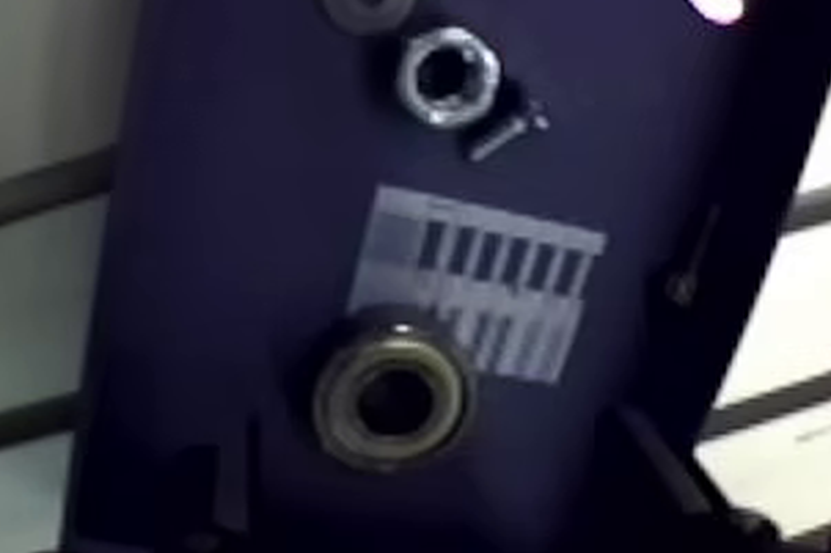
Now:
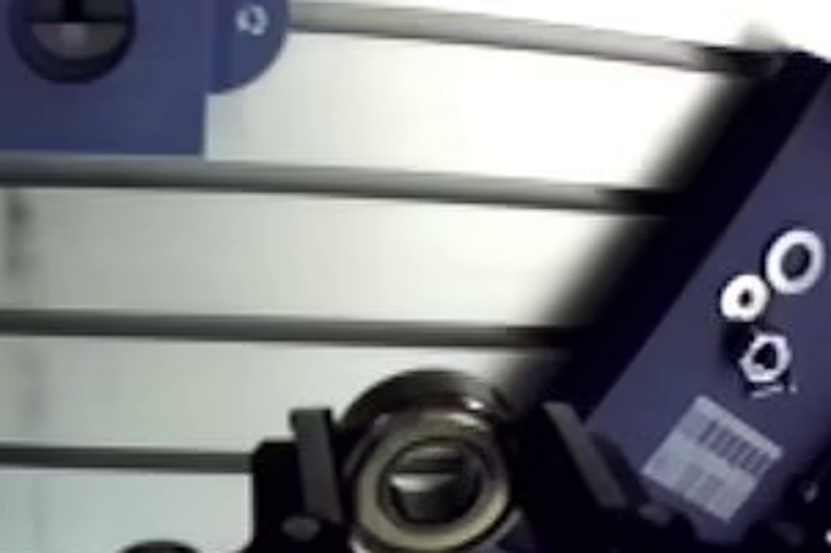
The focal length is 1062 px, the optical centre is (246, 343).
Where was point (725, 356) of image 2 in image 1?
[381, 100]
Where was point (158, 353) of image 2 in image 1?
out of view
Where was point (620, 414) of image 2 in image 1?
[245, 260]
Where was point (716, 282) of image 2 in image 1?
out of view
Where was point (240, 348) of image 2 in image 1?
out of view
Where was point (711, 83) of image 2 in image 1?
out of view
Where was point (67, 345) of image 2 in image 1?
out of view
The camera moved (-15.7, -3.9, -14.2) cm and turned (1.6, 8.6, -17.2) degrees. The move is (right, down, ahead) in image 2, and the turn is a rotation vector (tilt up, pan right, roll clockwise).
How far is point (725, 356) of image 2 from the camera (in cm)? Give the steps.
In image 1: (381, 100)
Lens distortion: too large to triangulate
Depth by eye ≈ 34.3 cm
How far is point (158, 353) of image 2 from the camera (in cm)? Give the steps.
In image 1: out of view, so can't triangulate
Depth by eye ≈ 34.1 cm
